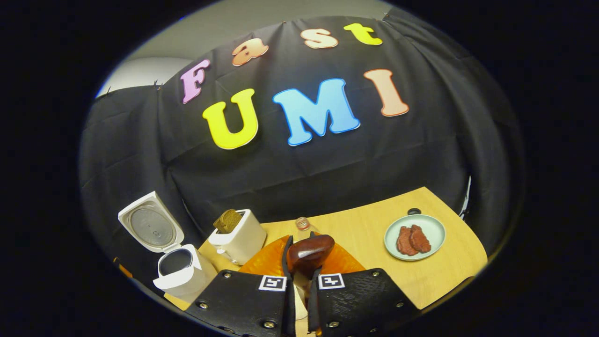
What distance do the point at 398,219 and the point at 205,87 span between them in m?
1.206

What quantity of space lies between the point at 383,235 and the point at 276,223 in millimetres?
520

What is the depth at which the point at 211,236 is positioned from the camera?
1.391ft

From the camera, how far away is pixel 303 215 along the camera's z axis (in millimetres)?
849

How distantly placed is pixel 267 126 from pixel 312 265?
748 millimetres

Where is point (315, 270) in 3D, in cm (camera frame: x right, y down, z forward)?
(1.0, 7.4, 7.9)

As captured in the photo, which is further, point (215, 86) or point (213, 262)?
point (215, 86)

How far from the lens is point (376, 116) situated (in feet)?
2.120

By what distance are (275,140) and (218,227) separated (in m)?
0.528

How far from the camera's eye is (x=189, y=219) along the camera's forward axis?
2.614 feet

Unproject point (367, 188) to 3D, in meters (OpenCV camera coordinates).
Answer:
(0.365, 0.103, 0.759)

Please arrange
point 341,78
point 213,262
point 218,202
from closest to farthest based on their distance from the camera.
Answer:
1. point 213,262
2. point 341,78
3. point 218,202

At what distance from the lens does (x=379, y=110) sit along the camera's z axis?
0.633 meters

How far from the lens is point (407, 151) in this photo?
0.668 m

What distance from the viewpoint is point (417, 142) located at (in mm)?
643

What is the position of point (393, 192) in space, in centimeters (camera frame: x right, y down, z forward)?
(53.9, 13.1, 74.5)

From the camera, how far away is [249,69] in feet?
2.068

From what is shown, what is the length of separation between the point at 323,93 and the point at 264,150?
0.448 metres

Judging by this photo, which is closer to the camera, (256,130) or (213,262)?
(213,262)

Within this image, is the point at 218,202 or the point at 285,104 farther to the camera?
the point at 218,202

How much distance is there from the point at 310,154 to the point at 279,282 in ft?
2.315

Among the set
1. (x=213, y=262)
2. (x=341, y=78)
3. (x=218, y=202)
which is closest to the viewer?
(x=213, y=262)

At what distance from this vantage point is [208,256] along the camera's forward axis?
1.758 feet
